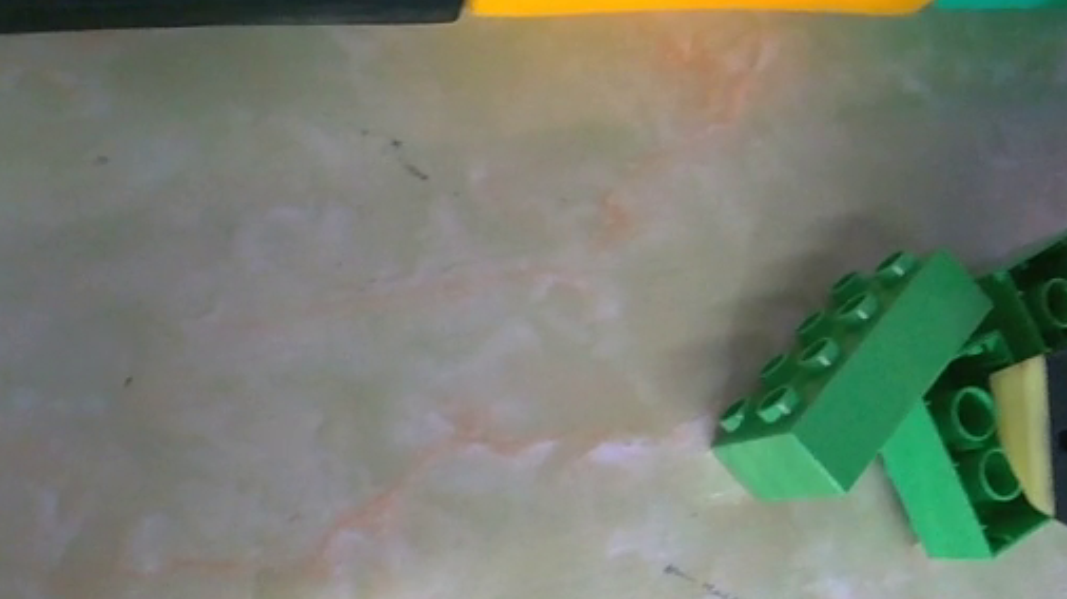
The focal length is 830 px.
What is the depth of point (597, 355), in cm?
19.9
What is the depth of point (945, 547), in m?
0.20
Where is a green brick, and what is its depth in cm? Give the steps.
Location: (865, 357)
Opposite edges: (751, 492), (951, 258)
Size in pixels = sqrt((951 - 751)^2 + (492 - 258)^2) = 308 px
True size ≈ 7.1 cm
Depth = focal length * true size / size in pixels = 830 * 7.1 / 308 = 19.1 cm
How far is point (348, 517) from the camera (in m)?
0.18
